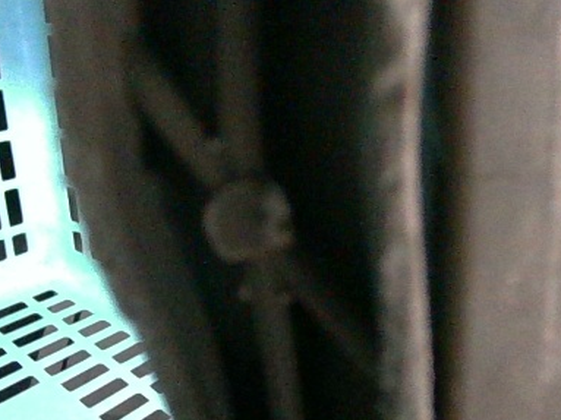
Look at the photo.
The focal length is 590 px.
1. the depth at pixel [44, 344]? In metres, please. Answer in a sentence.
Pixel [44, 344] sits 0.280 metres from the camera.
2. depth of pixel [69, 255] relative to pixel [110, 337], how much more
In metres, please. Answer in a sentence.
The front-to-back separation from pixel [110, 337] back to pixel [69, 255] is 0.047 metres.
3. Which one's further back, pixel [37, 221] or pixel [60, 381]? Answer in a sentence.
Of the two, pixel [37, 221] and pixel [60, 381], the farther is pixel [37, 221].
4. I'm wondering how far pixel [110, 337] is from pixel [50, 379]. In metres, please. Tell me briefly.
Straight-line distance, pixel [50, 379] to pixel [110, 337]: 0.038 metres.
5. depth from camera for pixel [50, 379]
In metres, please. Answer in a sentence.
The image puts pixel [50, 379] at a depth of 0.259 metres.
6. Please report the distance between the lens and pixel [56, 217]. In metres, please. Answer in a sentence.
In this image, the depth of pixel [56, 217] is roughly 0.330 metres.
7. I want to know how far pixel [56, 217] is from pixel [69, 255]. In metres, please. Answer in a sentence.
The estimated distance from pixel [69, 255] to pixel [56, 217] is 0.023 metres.
